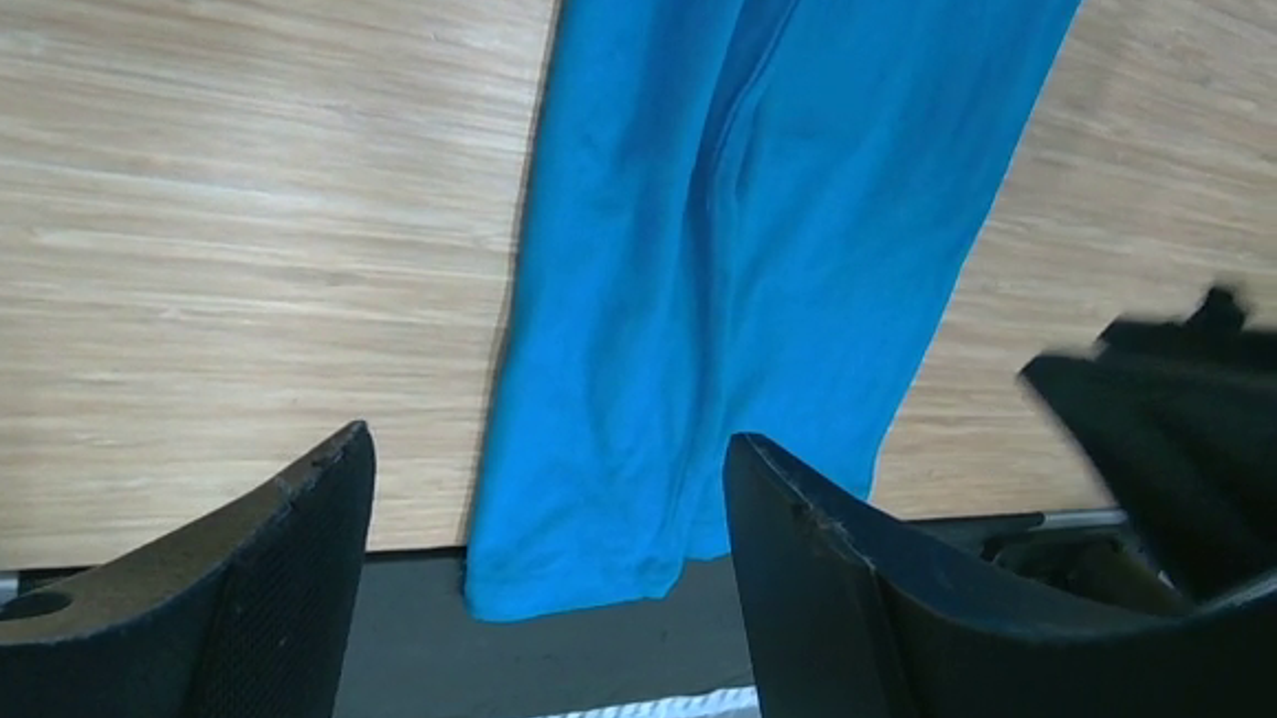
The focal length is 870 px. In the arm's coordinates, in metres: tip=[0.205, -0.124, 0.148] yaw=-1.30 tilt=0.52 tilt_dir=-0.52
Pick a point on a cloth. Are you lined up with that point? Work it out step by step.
Cloth: pixel (820, 3)
Going straight down, the gripper lands at: (385, 186)
Offset right in the image ≈ 0.140 m
Offset up in the image ≈ 0.046 m
Image right, in the arm's axes = (cos(yaw), sin(yaw)) = (cos(-1.30), sin(-1.30)) = (0.267, -0.964)
Image up, in the arm's axes = (-sin(yaw), cos(yaw)) = (0.964, 0.267)
Move = offset right × image right + offset up × image up = 0.140 × (0.267, -0.964) + 0.046 × (0.964, 0.267) = (0.082, -0.123) m
Target = tip + move = (0.205, -0.124) + (0.082, -0.123) = (0.287, -0.247) m
Length of the move = √(0.082² + (-0.123)²) = 0.148 m
Lined up (within 0.02 m)? 0.148 ≥ 0.02, so no
